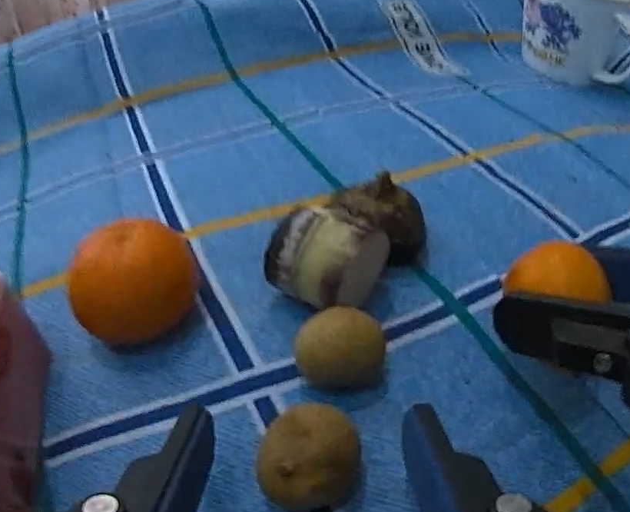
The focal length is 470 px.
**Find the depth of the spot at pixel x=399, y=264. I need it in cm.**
18.4 centimeters

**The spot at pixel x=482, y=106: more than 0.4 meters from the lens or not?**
Nope

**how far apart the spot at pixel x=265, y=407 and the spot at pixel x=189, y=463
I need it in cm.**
4.8 centimeters

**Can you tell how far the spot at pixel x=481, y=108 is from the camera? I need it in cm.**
28.7 centimeters

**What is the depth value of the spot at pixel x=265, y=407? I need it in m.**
0.139 meters

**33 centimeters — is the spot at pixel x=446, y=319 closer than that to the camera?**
Yep

